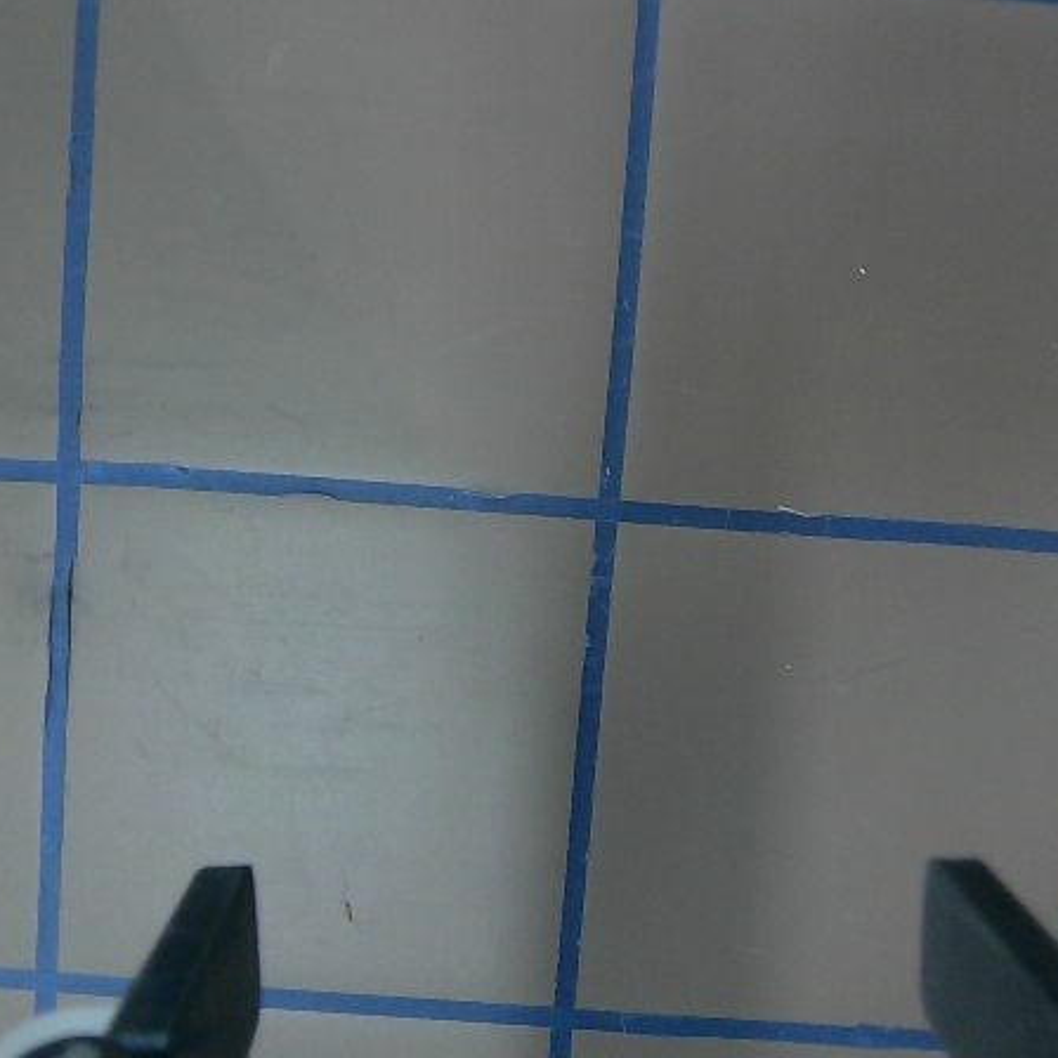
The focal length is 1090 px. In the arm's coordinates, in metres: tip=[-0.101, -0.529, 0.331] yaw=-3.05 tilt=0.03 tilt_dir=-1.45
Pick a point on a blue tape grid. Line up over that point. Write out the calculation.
Blue tape grid: pixel (69, 473)
Spot straight below the gripper: (526, 568)
Gap right in the picture ~ -0.203 m
Gap up in the picture ~ 0.045 m
Picture right, in the arm's axes = (cos(yaw), sin(yaw)) = (cos(-3.05), sin(-3.05)) = (-0.996, -0.091)
Picture up, in the arm's axes = (-sin(yaw), cos(yaw)) = (0.091, -0.996)
Move = gap right * picture right + gap up * picture up = -0.203 * (-0.996, -0.091) + 0.045 * (0.091, -0.996) = (0.206, -0.026) m
New position = tip + move = (-0.101, -0.529) + (0.206, -0.026) = (0.105, -0.555) m
Distance to move = sqrt(0.206**2 + (-0.026)**2) = 0.208 m
Lined up before the move (within 0.02 m)? 0.208 >= 0.02, so no
